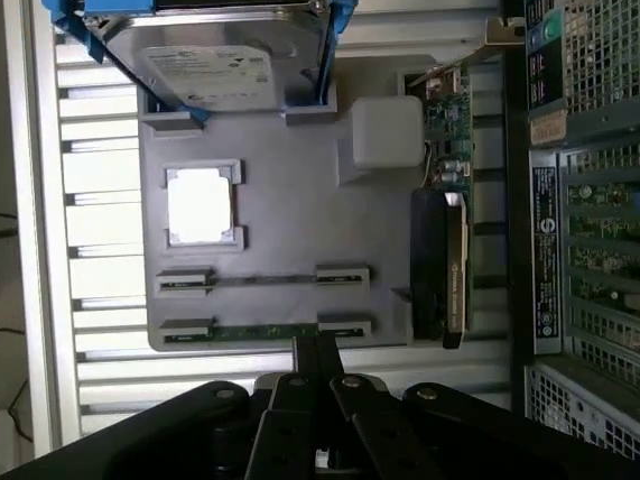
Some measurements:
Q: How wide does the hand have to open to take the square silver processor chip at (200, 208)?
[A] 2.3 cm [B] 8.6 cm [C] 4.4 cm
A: C
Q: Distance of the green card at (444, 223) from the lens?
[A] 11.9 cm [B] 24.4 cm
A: B
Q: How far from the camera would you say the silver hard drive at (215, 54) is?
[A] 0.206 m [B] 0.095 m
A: A
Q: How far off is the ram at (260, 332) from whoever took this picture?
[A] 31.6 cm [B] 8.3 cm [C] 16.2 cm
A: A
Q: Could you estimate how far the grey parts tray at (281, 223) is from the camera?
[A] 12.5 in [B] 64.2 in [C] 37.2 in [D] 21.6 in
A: A
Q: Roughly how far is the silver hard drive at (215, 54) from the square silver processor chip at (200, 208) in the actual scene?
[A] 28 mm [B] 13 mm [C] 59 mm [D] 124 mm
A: D
